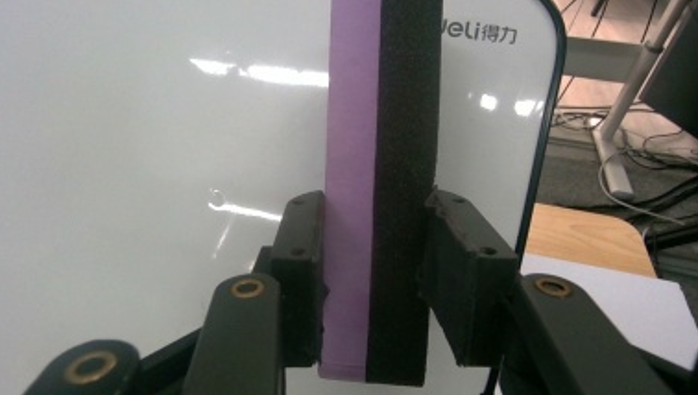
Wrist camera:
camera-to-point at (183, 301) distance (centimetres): 16.1
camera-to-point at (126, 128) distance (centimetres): 16.2
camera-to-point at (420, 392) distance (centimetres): 14.1
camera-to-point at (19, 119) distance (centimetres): 17.2
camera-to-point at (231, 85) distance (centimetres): 15.2
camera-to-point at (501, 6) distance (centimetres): 13.5
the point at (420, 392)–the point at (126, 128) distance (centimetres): 15.3
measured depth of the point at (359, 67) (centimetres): 9.6
